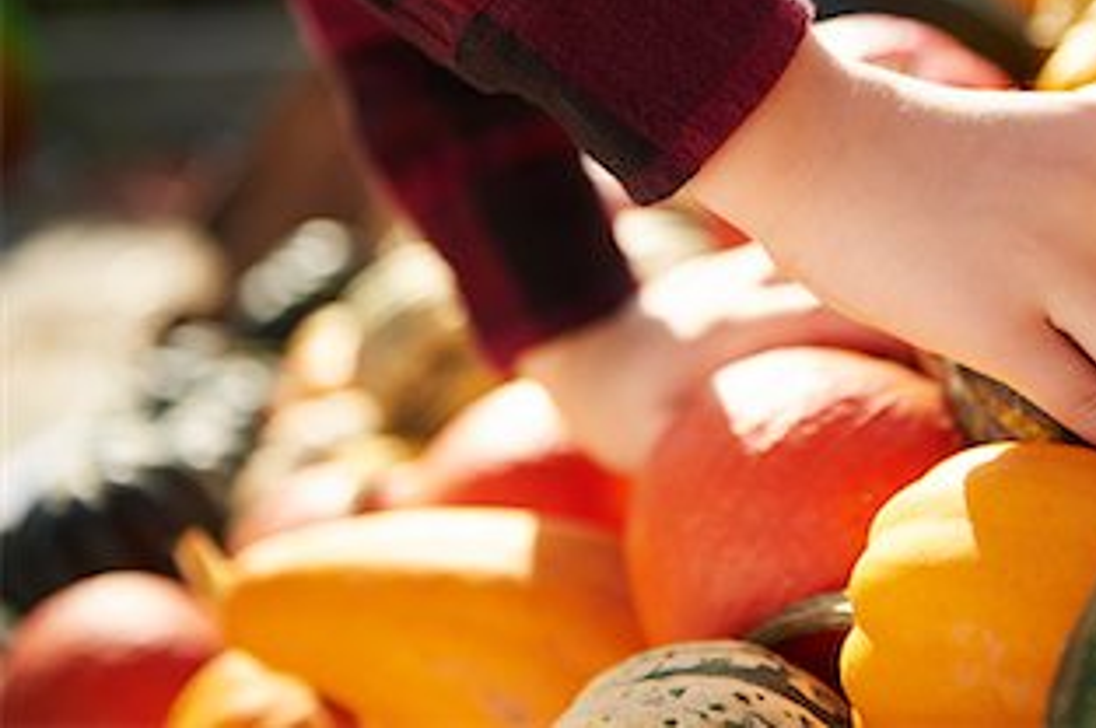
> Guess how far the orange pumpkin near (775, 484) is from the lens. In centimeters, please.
76.4 cm
